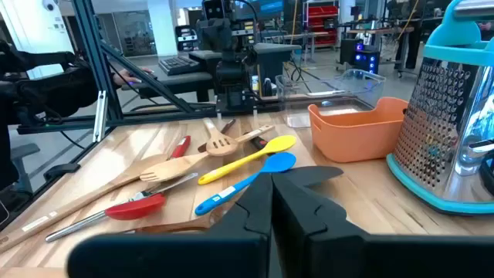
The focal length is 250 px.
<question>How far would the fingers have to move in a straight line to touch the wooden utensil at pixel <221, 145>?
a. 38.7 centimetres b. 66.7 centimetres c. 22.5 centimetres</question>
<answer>a</answer>
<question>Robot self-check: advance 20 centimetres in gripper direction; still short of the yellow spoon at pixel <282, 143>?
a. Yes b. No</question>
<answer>a</answer>
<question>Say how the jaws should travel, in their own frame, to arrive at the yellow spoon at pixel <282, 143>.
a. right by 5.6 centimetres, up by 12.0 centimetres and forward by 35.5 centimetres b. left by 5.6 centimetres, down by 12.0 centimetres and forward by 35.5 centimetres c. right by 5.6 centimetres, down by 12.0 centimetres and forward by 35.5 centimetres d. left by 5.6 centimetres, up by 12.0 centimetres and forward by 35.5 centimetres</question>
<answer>c</answer>
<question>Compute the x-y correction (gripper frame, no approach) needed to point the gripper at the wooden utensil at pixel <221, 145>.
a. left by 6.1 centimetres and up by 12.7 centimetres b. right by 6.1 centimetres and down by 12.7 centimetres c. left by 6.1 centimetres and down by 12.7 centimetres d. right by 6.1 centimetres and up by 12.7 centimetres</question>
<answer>c</answer>
